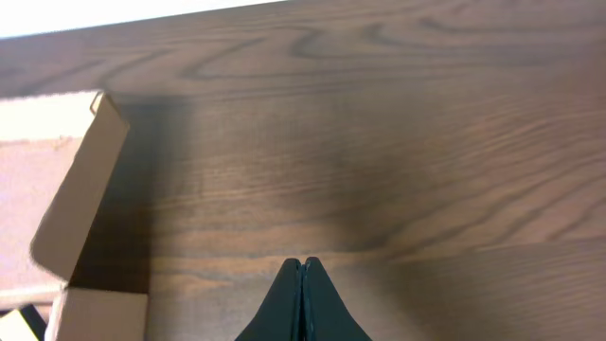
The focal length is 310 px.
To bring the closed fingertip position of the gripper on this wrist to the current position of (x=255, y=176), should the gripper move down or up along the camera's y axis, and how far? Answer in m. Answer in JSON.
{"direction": "up", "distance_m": 0.027}

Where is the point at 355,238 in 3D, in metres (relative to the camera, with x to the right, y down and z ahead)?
(0.051, 0.063, 0.281)

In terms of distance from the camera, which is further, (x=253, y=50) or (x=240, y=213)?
(x=253, y=50)

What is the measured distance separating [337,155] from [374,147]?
3.9 cm

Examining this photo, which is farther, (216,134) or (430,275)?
(216,134)

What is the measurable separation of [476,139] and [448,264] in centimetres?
13.4

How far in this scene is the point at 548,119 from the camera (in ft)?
1.048

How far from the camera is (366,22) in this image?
38.9cm

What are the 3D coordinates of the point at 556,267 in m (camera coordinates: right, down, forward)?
(0.220, 0.085, 0.262)

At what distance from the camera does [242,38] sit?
15.32 inches

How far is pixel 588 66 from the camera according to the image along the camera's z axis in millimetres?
343

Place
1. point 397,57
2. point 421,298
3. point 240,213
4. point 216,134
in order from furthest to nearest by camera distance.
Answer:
1. point 397,57
2. point 216,134
3. point 240,213
4. point 421,298

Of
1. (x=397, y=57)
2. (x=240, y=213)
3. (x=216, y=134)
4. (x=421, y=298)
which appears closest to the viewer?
(x=421, y=298)

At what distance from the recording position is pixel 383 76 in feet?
1.159

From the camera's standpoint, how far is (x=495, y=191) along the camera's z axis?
11.48 inches

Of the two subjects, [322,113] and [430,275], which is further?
[322,113]

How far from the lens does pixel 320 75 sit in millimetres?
358

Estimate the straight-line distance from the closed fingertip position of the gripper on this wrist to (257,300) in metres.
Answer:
0.190

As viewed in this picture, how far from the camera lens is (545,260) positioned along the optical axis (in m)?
0.264

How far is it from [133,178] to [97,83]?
14.7 centimetres

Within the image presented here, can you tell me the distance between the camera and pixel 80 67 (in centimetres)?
38.4

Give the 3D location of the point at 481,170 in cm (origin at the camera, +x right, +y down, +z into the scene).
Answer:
(17.9, 0.1, 30.1)

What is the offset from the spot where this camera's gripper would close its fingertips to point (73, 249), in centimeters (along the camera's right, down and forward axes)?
(-14.6, 1.7, 10.1)

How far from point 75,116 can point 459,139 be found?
353 millimetres

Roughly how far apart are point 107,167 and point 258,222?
0.438ft

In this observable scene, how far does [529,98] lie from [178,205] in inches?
15.28

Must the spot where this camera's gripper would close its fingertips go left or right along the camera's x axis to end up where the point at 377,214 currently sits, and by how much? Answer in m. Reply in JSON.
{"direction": "right", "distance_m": 0.072}
